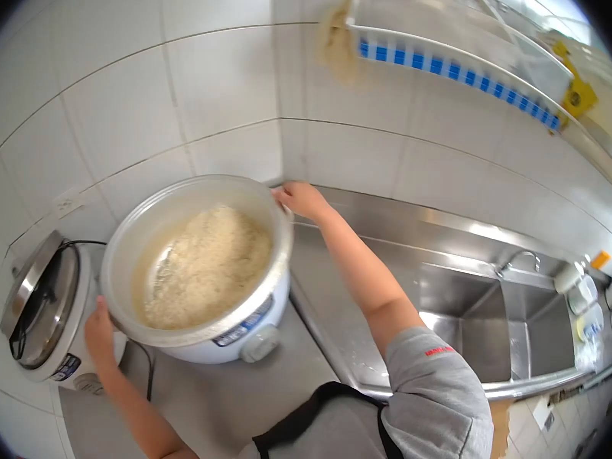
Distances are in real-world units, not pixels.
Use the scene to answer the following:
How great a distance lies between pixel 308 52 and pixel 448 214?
71.5cm

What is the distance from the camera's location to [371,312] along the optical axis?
1.195 ft

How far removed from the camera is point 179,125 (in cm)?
52.0

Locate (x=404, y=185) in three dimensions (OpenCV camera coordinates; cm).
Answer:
(32.6, -14.7, 72.0)

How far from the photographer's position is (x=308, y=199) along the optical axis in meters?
0.43

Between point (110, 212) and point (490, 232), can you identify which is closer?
point (110, 212)

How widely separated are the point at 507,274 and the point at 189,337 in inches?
41.45

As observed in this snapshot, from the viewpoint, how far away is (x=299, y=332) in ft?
1.87

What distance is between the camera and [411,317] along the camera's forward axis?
31.1cm

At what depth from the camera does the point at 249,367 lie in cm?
56.7

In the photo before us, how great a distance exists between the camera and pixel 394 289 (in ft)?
1.15

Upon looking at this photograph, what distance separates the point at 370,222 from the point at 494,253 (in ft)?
2.25

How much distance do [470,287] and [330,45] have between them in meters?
1.04

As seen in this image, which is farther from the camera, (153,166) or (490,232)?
(490,232)

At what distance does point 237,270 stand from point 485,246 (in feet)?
2.99

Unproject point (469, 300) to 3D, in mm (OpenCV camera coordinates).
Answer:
(748, 314, 847)

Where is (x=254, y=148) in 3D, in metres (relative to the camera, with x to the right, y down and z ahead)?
(-0.159, -0.252, 0.692)

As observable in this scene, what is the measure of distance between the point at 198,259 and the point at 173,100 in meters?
0.42

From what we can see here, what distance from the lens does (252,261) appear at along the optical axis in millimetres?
570

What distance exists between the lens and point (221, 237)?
1.886 feet
